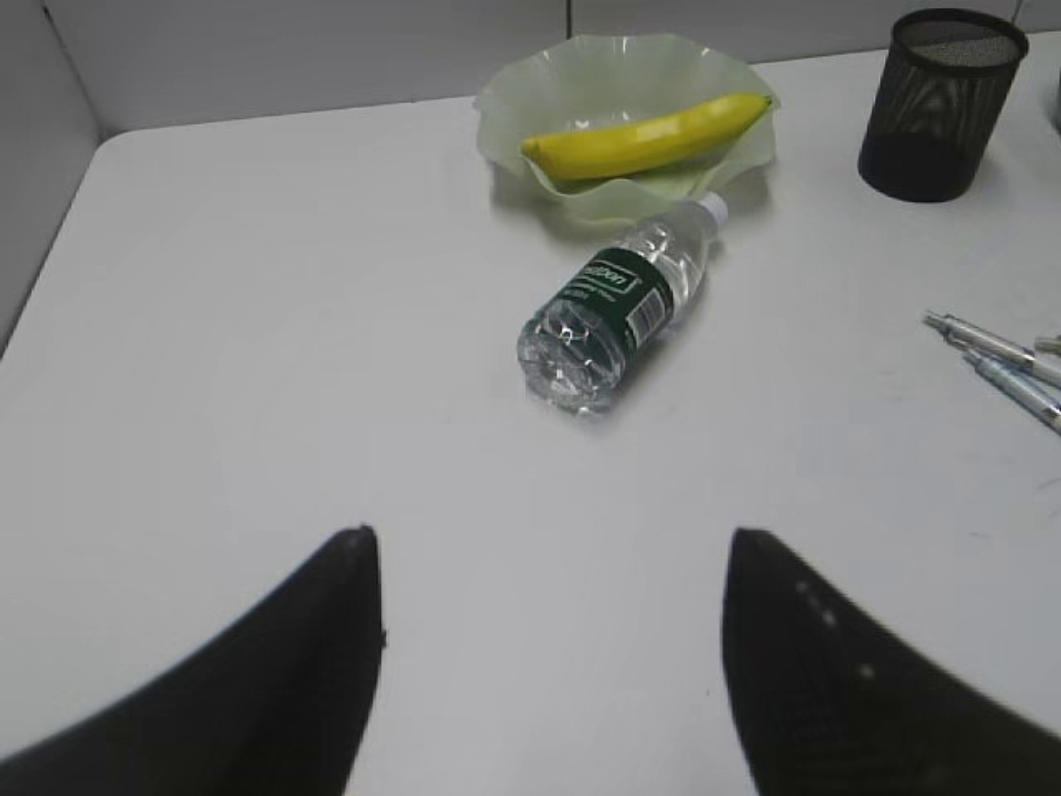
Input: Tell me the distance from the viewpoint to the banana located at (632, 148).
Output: roughly 58 cm
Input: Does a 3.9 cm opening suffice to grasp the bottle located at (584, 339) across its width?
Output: no
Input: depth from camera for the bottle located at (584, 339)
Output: roughly 43 cm
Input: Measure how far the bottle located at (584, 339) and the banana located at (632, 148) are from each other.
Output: roughly 21 cm
